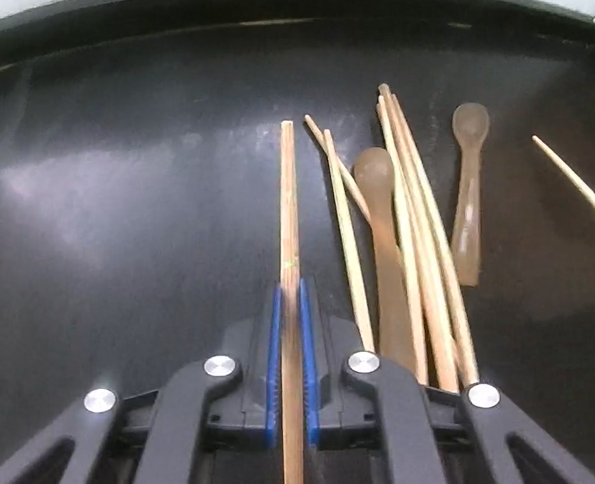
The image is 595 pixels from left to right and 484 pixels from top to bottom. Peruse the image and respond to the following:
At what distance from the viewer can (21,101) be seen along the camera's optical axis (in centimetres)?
22.4

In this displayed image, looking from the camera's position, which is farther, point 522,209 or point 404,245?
point 522,209

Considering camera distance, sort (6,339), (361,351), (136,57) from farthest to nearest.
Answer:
(136,57) → (6,339) → (361,351)

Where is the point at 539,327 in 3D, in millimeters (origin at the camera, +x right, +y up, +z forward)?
(167, -64, 225)

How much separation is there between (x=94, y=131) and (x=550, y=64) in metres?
0.465

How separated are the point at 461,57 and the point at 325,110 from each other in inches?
6.47

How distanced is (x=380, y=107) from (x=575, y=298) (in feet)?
0.697

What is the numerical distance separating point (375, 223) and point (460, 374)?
103 millimetres

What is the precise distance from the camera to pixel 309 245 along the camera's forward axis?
0.222 metres

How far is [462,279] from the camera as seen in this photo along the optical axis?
0.716 ft

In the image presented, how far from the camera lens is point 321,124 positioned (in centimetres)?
25.3

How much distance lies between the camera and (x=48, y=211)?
0.664 ft

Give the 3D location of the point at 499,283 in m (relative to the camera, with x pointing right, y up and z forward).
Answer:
(0.135, -0.031, 0.232)

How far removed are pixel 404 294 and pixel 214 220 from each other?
0.116 metres

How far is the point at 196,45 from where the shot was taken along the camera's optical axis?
0.866 ft

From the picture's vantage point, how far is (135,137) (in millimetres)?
229

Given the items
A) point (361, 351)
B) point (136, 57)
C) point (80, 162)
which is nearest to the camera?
point (361, 351)

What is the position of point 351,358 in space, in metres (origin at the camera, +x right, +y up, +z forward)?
(0.013, -0.027, 0.086)

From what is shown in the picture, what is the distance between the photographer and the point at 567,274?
24.3 cm

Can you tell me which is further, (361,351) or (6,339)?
(6,339)

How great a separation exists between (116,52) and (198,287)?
200 millimetres

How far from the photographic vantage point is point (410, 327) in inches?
7.98

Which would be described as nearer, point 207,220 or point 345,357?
point 345,357
